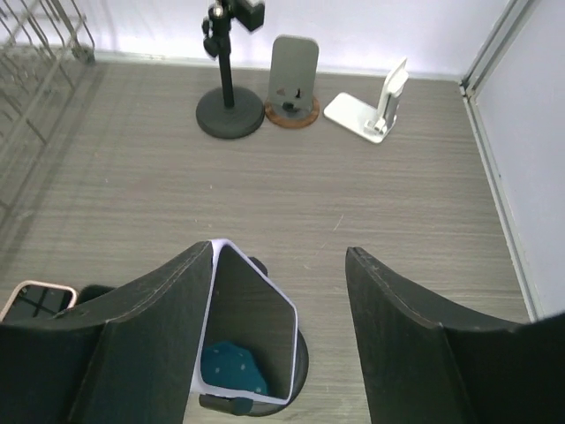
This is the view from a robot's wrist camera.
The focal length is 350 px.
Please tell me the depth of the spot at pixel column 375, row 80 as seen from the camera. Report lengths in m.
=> 0.634 m.
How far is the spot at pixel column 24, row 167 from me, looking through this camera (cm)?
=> 50.9 cm.
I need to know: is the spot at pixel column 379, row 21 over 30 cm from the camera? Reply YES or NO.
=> YES.
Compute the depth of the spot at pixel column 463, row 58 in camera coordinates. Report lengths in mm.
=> 642 mm.
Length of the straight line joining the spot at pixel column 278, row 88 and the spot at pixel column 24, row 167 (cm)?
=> 39.8 cm.
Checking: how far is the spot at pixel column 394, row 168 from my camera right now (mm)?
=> 534 mm.
